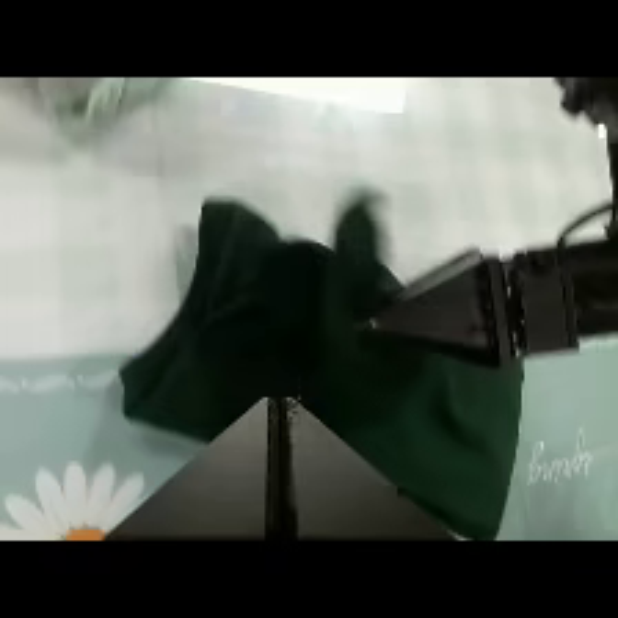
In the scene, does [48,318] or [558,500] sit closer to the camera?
[48,318]

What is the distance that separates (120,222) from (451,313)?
23.7 centimetres

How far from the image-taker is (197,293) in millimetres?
480

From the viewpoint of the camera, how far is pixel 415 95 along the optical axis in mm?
656

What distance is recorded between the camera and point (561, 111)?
2.530 ft

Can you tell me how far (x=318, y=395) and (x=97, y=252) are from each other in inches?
7.66

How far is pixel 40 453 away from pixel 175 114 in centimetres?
27.2

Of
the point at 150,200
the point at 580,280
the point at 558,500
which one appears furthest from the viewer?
the point at 558,500

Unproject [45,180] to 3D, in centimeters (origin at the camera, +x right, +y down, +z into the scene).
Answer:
(-16.4, -9.4, 44.8)

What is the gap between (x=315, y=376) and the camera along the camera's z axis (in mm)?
512

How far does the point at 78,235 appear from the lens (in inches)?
17.69

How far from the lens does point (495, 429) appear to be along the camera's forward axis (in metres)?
0.589

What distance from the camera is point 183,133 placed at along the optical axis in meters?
0.512

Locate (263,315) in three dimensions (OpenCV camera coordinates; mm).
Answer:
(-18, -3, 496)

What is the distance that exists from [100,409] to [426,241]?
1.107 ft

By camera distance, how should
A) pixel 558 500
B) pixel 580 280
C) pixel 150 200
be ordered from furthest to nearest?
1. pixel 558 500
2. pixel 150 200
3. pixel 580 280

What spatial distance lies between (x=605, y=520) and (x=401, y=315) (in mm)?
405

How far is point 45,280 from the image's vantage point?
0.431m

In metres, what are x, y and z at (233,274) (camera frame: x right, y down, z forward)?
(-0.041, -0.034, 0.494)

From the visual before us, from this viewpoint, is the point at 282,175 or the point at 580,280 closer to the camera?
the point at 580,280

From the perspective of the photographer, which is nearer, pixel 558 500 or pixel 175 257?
pixel 175 257

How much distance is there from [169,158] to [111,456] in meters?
0.225

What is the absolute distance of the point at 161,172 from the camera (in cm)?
49.4
